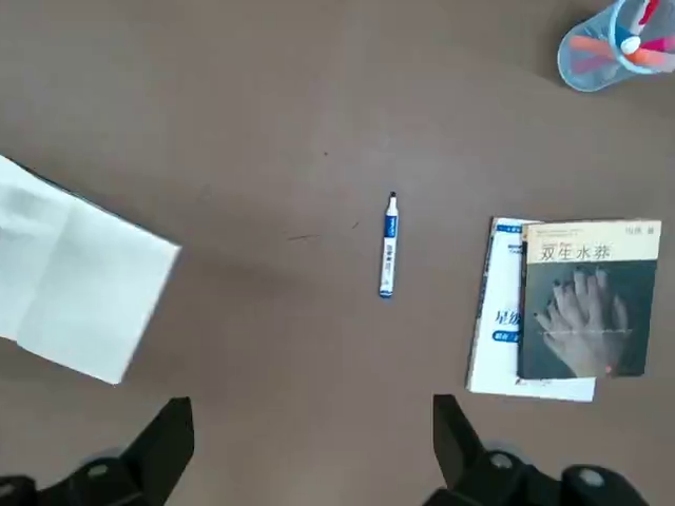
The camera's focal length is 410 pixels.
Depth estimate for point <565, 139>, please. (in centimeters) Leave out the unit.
52.0
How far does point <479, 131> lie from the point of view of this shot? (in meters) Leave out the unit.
0.516
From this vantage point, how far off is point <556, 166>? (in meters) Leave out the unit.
0.524
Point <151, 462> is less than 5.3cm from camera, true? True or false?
False
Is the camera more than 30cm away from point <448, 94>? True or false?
True
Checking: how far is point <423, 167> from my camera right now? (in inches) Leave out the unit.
20.5
